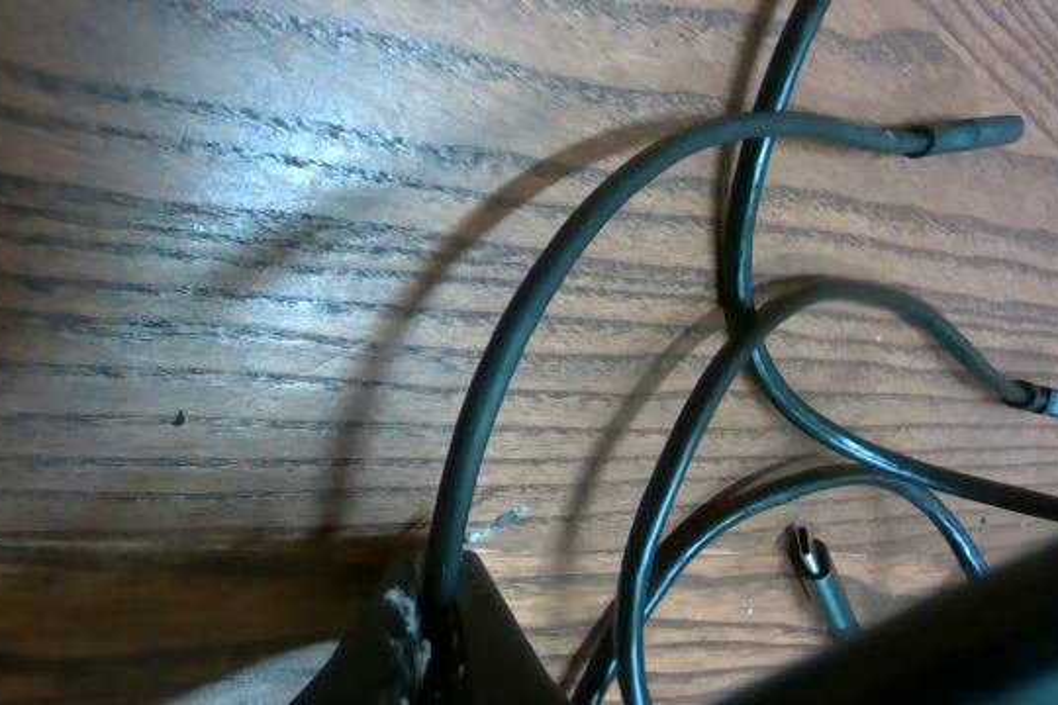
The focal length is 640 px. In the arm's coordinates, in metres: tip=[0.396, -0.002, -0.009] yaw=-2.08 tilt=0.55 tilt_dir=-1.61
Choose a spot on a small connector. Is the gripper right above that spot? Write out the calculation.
Small connector: pixel (961, 136)
Where the gripper would land: (426, 569)
Offset right in the picture ≈ 0.134 m
Offset up in the picture ≈ 0.072 m
Picture right, in the arm's axes = (cos(yaw), sin(yaw)) = (cos(-2.08), sin(-2.08)) = (-0.487, -0.873)
Picture up, in the arm's axes = (-sin(yaw), cos(yaw)) = (0.873, -0.487)
Move = offset right * picture right + offset up * picture up = 0.134 * (-0.487, -0.873) + 0.072 * (0.873, -0.487) = (-0.002, -0.152) m
Target = tip + move = (0.396, -0.002) + (-0.002, -0.152) = (0.394, -0.154) m
Length of the move = sqrt((-0.002)^2 + (-0.152)^2) = 0.152 m
Lined up (within 0.02 m)? 0.152 >= 0.02, so no
